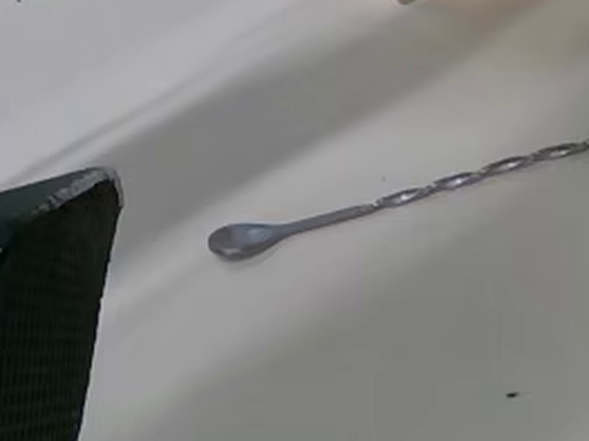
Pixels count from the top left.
Comparing how far the spot at (265, 233) and the spot at (23, 312) are from the camera, the farther is the spot at (265, 233).
Measured from the camera, the spot at (471, 173) is thirty-three centimetres away.
The distance between the lens and the spot at (70, 321) is nine centimetres.
